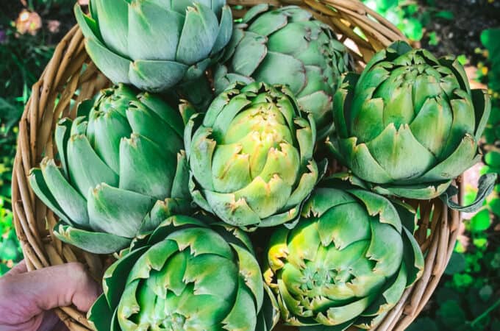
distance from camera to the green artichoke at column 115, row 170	20.3in
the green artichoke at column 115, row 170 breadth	3.9in
